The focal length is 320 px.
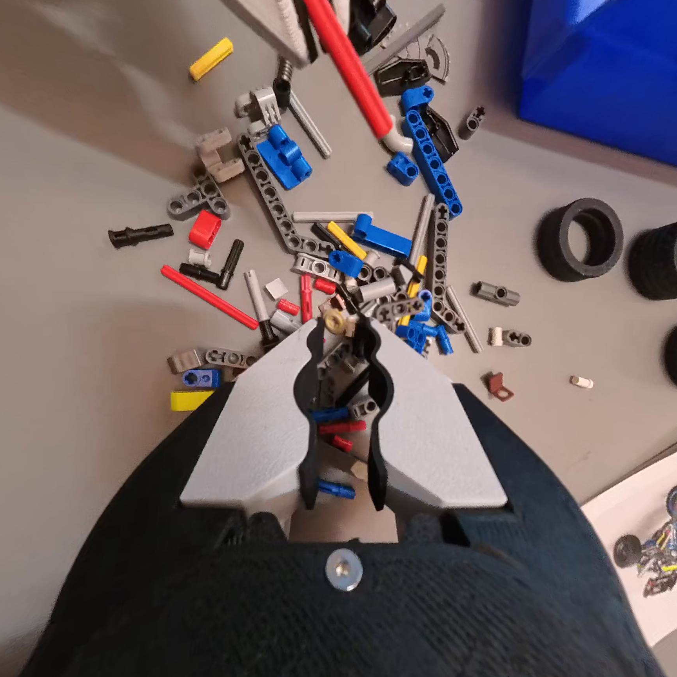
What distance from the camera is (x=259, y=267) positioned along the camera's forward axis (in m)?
0.152

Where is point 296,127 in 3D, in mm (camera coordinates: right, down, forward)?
(-20, -102, 157)

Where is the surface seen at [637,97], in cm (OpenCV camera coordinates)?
(14.0, -11.2, 15.0)

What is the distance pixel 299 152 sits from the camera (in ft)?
0.489

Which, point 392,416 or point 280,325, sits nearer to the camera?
point 392,416

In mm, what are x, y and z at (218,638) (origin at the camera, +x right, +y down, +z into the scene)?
(-16, 41, 41)

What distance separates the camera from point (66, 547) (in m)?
0.135

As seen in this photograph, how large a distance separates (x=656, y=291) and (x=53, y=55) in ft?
1.051

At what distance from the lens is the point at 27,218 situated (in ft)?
0.447

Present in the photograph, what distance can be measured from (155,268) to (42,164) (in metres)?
0.060

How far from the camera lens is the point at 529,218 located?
0.178 meters

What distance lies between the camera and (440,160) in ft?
0.529

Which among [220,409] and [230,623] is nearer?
[230,623]

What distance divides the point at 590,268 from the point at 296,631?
203mm

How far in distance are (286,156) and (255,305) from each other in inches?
2.73

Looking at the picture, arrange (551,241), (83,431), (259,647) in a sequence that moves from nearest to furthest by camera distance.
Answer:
(259,647) < (83,431) < (551,241)

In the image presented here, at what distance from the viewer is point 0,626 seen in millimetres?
130

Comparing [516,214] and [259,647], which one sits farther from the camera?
[516,214]

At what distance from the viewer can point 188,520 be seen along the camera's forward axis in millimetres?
59

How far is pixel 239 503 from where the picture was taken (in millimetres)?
62

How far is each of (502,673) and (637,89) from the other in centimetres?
22.2

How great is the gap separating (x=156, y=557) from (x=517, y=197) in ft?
0.704

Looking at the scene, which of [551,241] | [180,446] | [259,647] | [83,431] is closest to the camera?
[259,647]
